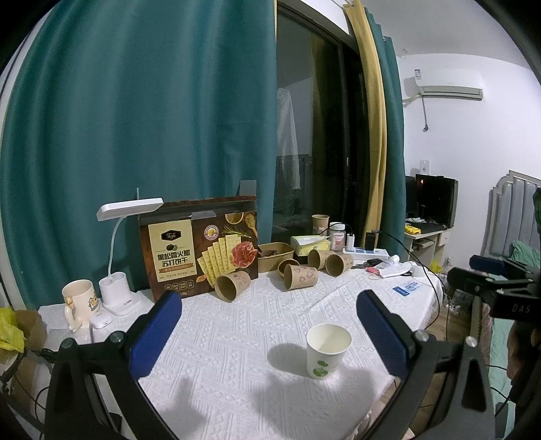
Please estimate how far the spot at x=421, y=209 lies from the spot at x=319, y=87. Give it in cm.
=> 142.9 cm
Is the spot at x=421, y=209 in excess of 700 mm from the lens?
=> yes
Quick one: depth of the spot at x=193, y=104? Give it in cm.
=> 52.0 cm
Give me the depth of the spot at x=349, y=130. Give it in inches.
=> 47.4 in
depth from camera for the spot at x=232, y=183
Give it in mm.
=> 671 mm
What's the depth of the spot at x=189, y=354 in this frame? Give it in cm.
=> 32.7 cm
